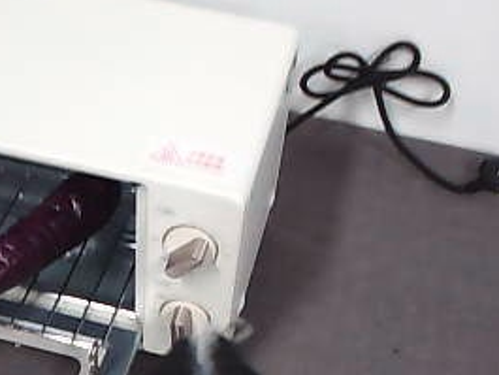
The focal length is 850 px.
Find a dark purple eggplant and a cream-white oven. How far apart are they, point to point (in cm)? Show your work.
Dark purple eggplant: at (32, 240), depth ~ 59.7 cm
Cream-white oven: at (40, 46), depth ~ 61.6 cm
Offset across the image ~ 14.0 cm
Depth offset = 61.6 - 59.7 = 1.9 cm
Total distance = sqrt(offset across the image**2 + depth offset**2) = sqrt(14.0**2 + 1.9**2) = 14.1 cm
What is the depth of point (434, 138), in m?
0.91
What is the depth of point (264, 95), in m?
0.59
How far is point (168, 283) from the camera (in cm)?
58.1
